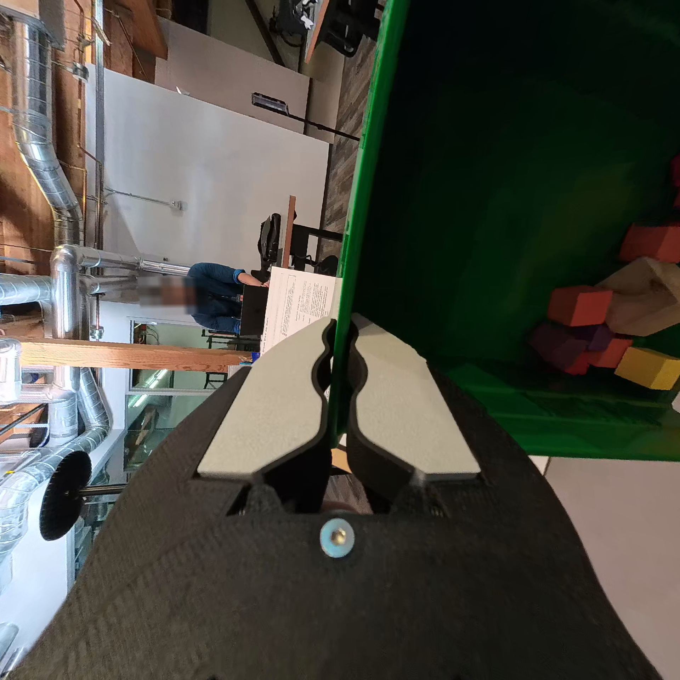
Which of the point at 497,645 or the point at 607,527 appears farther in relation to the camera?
the point at 607,527

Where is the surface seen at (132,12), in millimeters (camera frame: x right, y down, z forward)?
(-3354, -5302, 4614)

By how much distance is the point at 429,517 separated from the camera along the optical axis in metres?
0.054

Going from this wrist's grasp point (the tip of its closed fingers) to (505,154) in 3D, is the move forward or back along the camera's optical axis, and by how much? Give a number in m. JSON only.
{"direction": "forward", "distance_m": 0.036}

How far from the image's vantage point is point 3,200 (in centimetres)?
284.0

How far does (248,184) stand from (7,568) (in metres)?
4.741

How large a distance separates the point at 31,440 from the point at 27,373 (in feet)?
2.987

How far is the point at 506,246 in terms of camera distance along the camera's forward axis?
202mm

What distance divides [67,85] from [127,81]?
1.220 meters

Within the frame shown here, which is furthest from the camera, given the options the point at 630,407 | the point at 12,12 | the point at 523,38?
the point at 12,12

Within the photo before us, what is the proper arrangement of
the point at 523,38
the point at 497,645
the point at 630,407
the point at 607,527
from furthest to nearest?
the point at 607,527
the point at 630,407
the point at 523,38
the point at 497,645

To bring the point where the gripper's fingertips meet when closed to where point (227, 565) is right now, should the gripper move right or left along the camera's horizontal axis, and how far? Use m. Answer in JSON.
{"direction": "left", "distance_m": 0.018}

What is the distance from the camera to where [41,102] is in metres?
2.159

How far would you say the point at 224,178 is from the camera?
4.012 m

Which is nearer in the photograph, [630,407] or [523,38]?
[523,38]

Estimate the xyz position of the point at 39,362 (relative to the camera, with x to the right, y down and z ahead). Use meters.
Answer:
(-2.311, 0.170, 2.196)

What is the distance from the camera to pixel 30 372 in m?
2.534

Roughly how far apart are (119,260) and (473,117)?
157.97 inches

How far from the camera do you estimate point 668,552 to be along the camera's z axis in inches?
12.42

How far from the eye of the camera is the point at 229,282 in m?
2.229

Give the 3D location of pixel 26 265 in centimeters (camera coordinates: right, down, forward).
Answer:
(-314.7, -74.8, 286.3)

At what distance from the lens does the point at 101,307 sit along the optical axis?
132.43 inches

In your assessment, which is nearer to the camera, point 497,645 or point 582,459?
point 497,645

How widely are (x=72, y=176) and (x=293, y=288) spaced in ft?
12.844

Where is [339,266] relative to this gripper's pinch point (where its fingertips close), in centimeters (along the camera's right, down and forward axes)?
(-0.1, -3.0, 1.3)

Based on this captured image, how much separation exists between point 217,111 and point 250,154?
613 millimetres

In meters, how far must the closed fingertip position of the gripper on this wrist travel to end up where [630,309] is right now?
0.209
